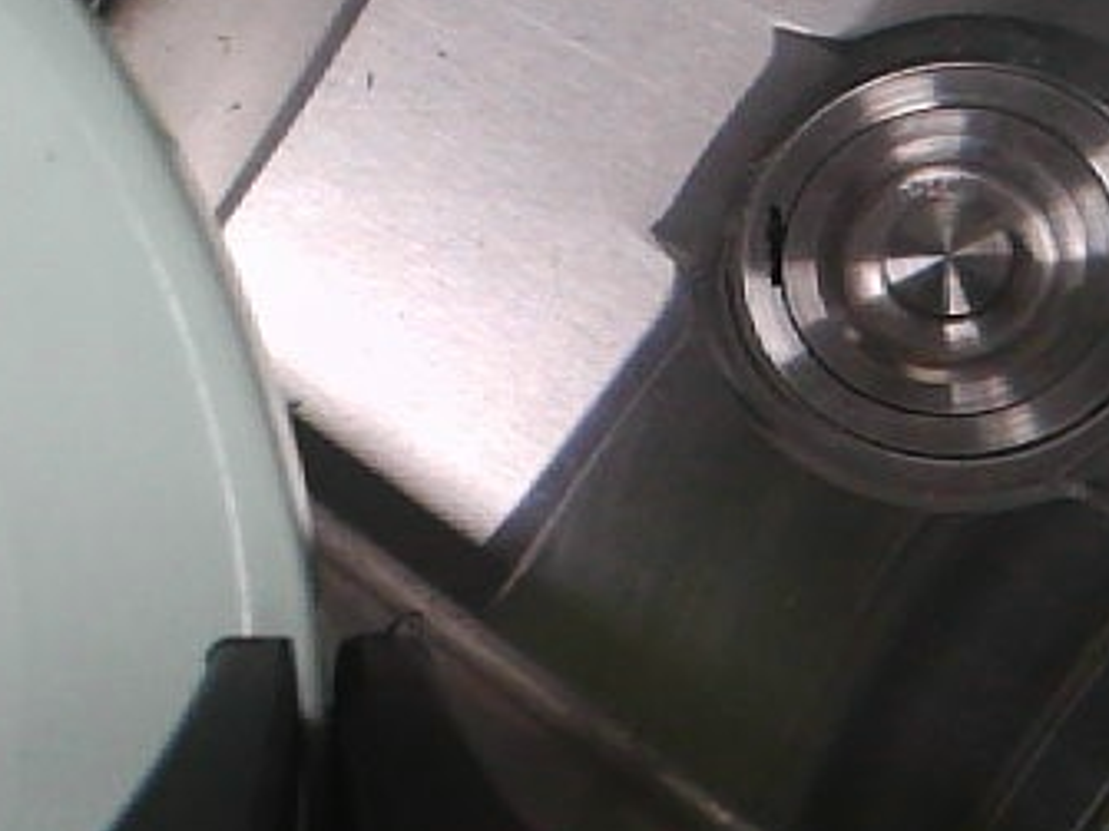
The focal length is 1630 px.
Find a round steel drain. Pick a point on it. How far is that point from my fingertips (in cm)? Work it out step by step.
Where the fingertips would meet: at (325, 752), depth ~ 12.0 cm
Round steel drain: at (961, 266), depth ~ 47.0 cm
Forward = object depth - fingertip depth = 47.0 - 12.0 = 35.0 cm
Right of the fingertips ~ 18.2 cm
Down from the fingertips ~ -5.3 cm
Total distance = sqrt(forward**2 + right**2 + down**2) = sqrt(35.0**2 + 18.2**2 + (-5.3)**2) = 39.8 cm
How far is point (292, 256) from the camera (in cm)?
54.1
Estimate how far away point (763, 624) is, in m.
0.474
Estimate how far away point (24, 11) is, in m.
0.129
